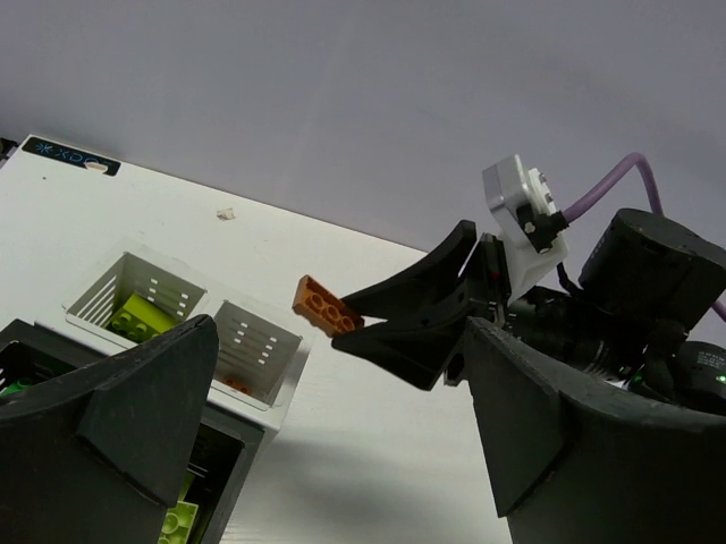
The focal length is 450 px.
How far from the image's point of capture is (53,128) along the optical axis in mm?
587

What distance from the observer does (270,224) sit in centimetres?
67.3

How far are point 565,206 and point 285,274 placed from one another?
1.591 feet

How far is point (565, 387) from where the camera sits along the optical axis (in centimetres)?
8.5

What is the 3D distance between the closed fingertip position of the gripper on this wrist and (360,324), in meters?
0.20

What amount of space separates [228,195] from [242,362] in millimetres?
328

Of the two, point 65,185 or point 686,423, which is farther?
point 65,185

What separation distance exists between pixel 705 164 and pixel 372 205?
537 mm

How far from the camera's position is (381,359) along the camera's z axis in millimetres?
325

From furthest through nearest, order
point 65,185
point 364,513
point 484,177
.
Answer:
point 65,185 → point 364,513 → point 484,177

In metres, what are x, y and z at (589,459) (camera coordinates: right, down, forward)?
(0.036, 0.028, 0.068)

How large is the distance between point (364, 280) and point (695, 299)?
462 millimetres

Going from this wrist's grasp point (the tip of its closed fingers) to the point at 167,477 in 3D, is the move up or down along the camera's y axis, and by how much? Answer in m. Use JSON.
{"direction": "down", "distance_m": 0.034}

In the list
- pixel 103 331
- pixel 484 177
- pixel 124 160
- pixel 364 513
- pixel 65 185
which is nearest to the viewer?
pixel 484 177

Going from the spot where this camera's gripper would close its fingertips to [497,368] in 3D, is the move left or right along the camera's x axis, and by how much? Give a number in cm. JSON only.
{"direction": "right", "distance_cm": 4.2}

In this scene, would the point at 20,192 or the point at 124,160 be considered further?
the point at 124,160

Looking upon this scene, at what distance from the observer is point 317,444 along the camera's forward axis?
1.558 ft

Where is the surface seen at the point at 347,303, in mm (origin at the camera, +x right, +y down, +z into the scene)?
(-5, 21, 350)

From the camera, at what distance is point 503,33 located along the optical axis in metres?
0.54

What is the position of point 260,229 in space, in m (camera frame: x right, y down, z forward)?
(-0.138, -0.069, 0.656)

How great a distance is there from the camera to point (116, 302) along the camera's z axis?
40.1 cm

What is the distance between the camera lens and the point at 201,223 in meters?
0.61

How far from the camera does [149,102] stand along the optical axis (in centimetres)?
57.2

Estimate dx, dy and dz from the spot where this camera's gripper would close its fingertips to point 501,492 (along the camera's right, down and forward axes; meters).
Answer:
(0.042, 0.037, -0.039)

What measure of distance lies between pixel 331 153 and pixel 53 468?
0.61m

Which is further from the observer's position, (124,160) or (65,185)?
(124,160)

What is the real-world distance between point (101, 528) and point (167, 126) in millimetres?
606
